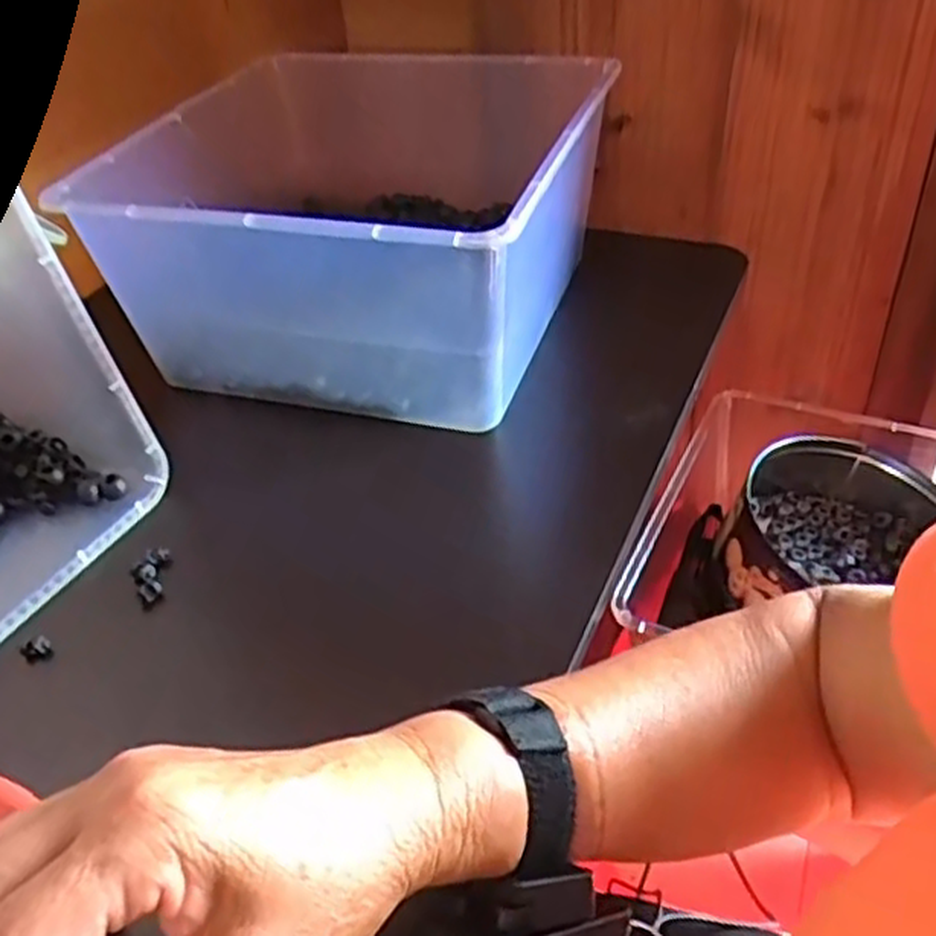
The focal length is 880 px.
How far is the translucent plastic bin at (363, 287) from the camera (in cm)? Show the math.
Edges: (39, 204), (590, 204)
Actual size ~ 38.8 cm
Apparent size = 590 - 39 = 551 px
Distance = focal length * actual size / apparent size = 880 * 38.8 / 551 = 62.0 cm
